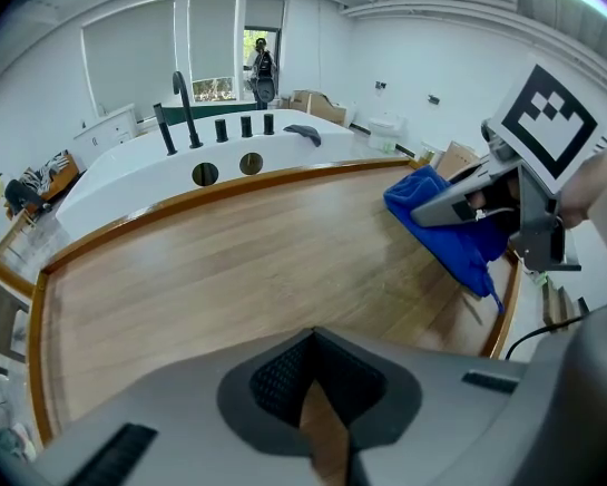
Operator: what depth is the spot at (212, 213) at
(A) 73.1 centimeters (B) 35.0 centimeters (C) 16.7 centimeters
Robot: C
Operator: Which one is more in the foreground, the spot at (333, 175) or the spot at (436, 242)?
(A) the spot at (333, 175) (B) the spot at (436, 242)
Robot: B
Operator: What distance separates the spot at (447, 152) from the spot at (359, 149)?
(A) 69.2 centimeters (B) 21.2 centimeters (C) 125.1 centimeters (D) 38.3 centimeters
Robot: C
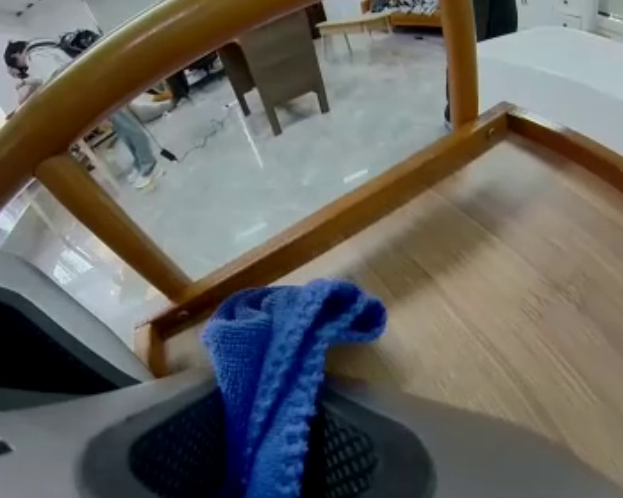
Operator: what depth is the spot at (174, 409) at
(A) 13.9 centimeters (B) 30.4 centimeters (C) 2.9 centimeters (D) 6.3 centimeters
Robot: D
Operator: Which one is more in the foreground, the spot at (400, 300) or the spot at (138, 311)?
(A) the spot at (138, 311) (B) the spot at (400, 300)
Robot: B
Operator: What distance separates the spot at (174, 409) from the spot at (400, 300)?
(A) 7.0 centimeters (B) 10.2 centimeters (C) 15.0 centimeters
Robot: B
